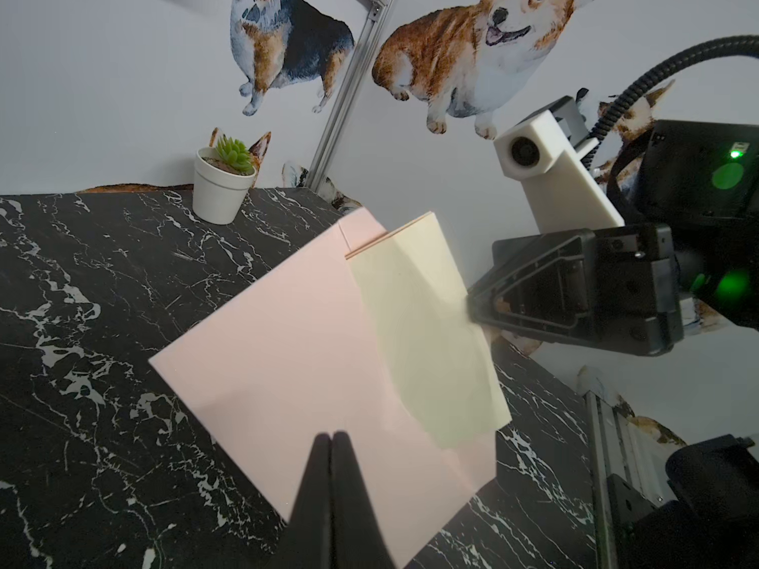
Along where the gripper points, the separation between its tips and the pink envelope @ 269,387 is 48 mm.
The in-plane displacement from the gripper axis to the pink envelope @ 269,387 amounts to 29 mm left and 28 mm down.
